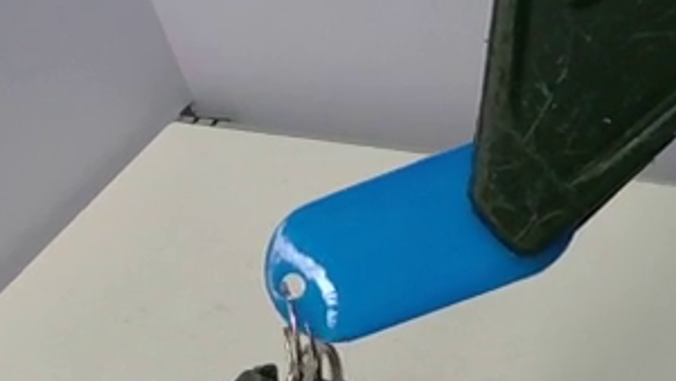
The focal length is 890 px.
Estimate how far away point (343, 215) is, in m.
0.134
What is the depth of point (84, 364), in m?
0.766
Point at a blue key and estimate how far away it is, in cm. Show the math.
Location: (390, 249)
Opposite edges: (386, 175), (435, 310)
Size in pixels = √((435 − 386)² + (310 − 175)²) = 144 px
Real size ≈ 2.2 cm
Distance from the camera = focal length × real size / size in pixels = 890 × 2.2 / 144 = 13.6 cm
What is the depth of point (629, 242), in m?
0.696
